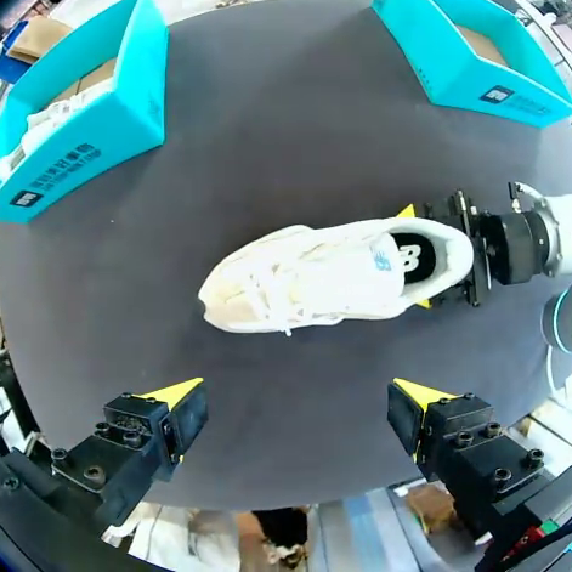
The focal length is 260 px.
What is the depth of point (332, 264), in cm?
22.5
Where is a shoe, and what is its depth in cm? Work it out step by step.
Pixel: (299, 277)
Edges: (328, 228), (343, 318)
Apparent span = sqrt((343 - 328)^2 + (318 - 228)^2) = 91 px
True span ≈ 8.2 cm
Depth = focal length * true span / apparent span = 260 * 8.2 / 91 = 23.4 cm
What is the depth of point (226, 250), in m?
0.304
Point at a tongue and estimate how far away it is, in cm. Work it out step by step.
Pixel: (356, 277)
Edges: (291, 289), (401, 268)
Apparent span = sqrt((401 - 291)^2 + (289 - 268)^2) = 112 px
True span ≈ 10.1 cm
Depth = focal length * true span / apparent span = 260 * 10.1 / 112 = 23.4 cm
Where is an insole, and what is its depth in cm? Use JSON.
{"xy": [415, 249], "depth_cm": 27.3}
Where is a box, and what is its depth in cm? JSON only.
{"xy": [119, 125], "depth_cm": 20.0}
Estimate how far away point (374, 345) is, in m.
0.324
